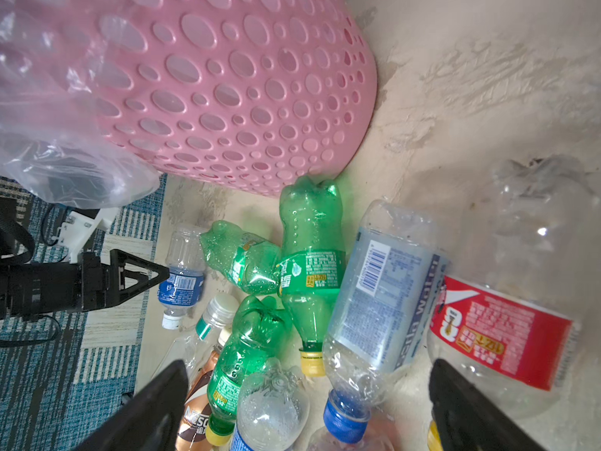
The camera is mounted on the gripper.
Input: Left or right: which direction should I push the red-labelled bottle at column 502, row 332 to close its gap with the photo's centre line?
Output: left
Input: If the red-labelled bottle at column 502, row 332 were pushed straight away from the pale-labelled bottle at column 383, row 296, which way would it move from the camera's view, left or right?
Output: right
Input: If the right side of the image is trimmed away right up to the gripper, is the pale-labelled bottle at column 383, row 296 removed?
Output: yes
